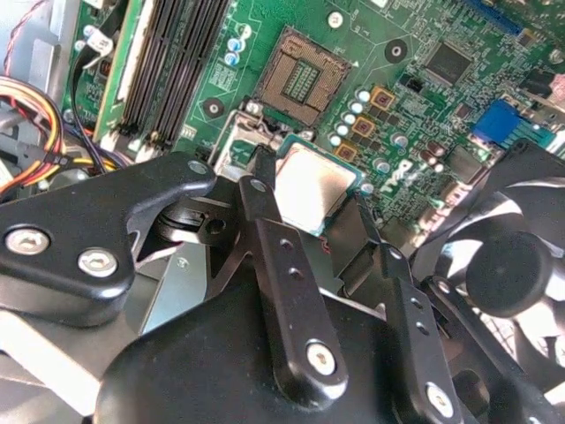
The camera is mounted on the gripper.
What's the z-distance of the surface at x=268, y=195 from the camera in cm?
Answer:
11
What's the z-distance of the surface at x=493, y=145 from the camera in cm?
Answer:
21
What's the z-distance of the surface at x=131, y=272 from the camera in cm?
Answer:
7
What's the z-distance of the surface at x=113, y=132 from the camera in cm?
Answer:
20
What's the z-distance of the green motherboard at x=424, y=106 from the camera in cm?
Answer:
20
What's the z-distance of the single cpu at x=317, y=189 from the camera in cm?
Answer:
15
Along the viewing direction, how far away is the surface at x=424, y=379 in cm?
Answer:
7
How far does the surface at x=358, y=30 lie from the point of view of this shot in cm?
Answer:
18
